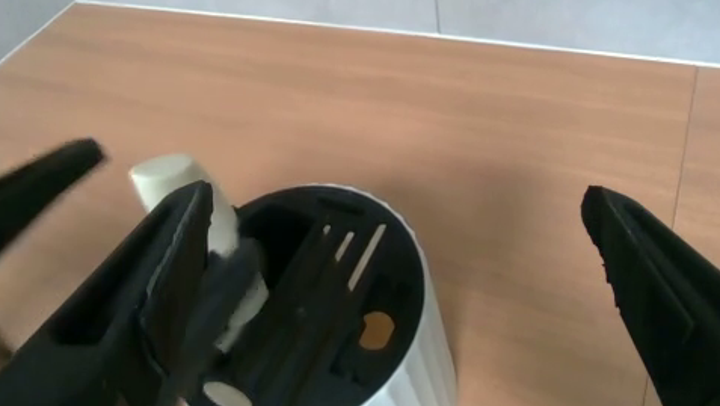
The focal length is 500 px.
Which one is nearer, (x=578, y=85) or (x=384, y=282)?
(x=384, y=282)

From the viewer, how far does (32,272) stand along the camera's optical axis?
2.012ft

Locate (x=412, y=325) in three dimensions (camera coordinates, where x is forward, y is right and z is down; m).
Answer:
(0.238, 0.026, 0.059)

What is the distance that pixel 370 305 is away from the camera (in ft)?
0.818

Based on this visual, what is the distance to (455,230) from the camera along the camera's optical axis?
20.12 inches

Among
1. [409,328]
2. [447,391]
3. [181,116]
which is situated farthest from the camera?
[181,116]

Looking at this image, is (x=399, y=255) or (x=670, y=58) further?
(x=670, y=58)

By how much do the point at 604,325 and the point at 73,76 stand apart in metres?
0.937

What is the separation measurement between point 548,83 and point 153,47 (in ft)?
2.172

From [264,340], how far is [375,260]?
70mm

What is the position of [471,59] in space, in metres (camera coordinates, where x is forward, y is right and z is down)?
(0.649, 0.147, -0.188)

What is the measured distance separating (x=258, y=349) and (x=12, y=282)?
52.2 centimetres

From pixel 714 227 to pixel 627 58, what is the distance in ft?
0.783

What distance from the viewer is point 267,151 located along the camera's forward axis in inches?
25.94

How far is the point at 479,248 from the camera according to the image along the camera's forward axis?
0.491 m

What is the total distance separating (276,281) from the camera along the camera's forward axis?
275mm

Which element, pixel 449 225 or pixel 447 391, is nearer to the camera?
pixel 447 391

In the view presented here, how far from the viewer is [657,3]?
0.525m

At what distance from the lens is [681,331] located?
3.35 inches

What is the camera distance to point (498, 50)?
64.2 cm

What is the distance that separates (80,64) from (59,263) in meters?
0.465

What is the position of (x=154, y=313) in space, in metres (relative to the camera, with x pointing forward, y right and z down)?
(0.089, -0.037, 0.020)

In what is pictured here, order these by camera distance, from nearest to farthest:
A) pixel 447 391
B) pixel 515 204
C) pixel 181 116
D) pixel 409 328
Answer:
pixel 409 328
pixel 447 391
pixel 515 204
pixel 181 116
